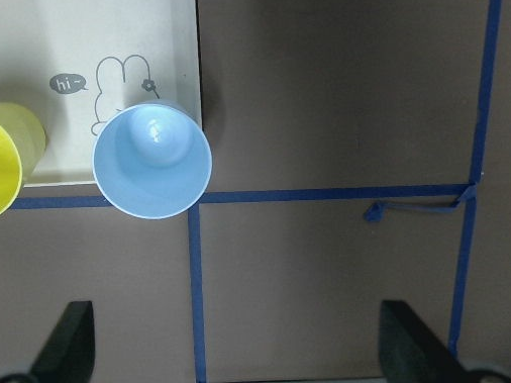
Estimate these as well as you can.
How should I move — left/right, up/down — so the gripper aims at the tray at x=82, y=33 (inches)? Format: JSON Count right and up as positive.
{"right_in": -4.2, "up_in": 4.6}
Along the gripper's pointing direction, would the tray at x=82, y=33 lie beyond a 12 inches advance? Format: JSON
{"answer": false}
